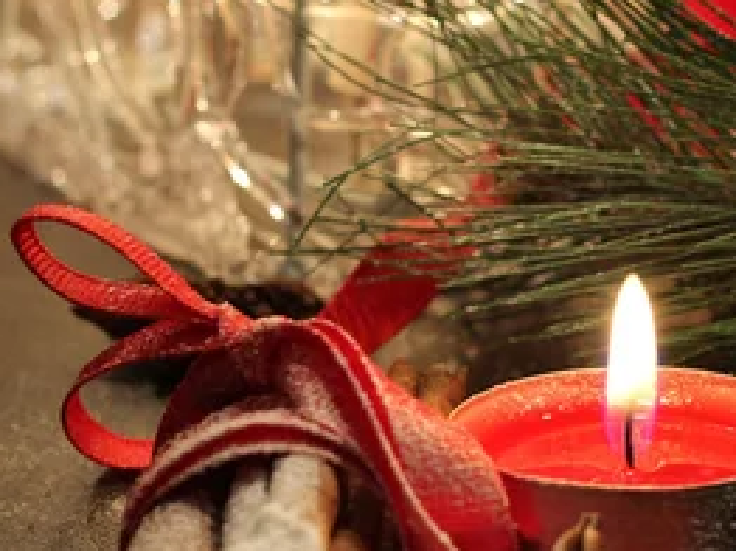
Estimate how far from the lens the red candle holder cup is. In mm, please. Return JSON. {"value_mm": 327}
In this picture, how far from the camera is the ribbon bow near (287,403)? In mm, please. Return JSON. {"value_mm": 344}
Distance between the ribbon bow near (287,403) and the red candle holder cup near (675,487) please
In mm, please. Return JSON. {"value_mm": 47}
